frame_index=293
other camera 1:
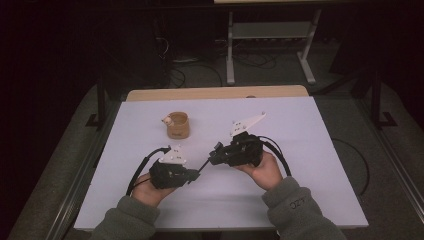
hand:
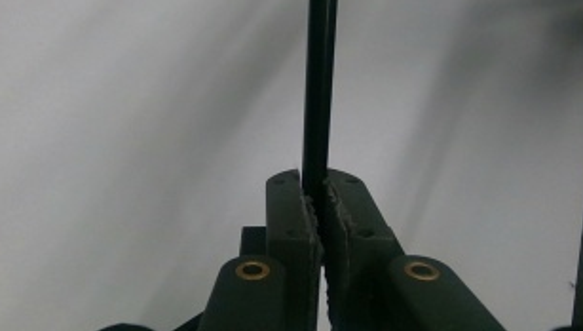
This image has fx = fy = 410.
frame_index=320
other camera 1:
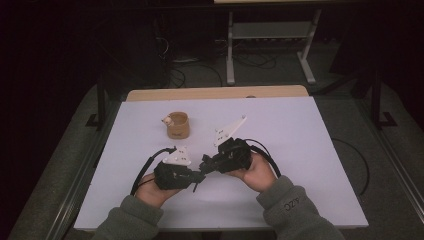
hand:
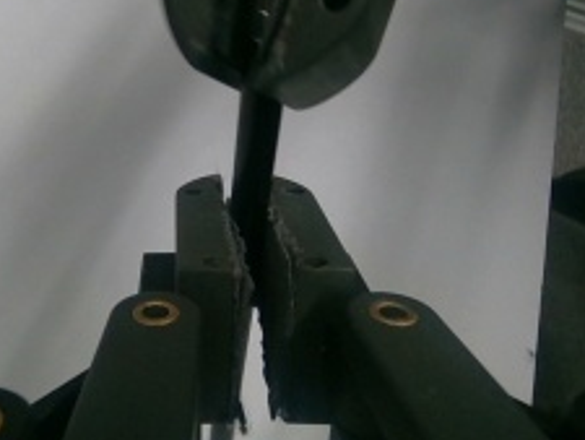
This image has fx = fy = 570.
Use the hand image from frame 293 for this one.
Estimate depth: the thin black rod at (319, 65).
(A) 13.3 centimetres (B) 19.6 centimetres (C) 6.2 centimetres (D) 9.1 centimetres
(D)
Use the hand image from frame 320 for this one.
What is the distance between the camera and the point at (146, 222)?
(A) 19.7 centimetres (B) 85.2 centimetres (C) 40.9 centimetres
(A)
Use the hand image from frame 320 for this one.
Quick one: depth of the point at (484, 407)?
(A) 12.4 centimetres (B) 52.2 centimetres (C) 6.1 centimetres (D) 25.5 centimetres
(C)
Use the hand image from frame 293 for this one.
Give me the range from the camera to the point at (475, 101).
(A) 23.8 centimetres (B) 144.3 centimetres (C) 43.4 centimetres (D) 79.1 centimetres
(A)
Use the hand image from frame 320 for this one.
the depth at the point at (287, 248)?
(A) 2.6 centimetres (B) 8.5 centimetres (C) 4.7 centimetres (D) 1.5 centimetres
(B)
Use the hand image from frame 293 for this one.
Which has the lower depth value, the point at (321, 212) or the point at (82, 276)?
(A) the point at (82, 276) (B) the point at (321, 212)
(B)
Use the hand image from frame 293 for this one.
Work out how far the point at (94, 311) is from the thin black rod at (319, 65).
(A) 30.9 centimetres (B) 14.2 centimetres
(B)
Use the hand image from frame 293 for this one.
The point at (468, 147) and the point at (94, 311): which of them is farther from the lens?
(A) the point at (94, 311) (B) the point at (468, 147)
(B)
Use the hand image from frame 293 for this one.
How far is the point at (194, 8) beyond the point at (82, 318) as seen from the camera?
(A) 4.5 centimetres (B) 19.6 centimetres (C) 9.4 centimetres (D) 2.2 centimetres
(C)
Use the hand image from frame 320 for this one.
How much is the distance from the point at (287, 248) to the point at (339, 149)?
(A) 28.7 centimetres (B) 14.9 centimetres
(B)
